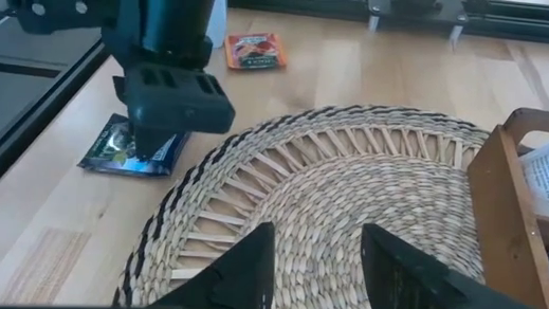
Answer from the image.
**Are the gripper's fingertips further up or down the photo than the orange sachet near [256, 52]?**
down

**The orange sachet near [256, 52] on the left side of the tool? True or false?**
true

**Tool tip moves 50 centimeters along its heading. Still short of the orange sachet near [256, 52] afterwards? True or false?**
false

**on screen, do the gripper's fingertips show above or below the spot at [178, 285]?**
above

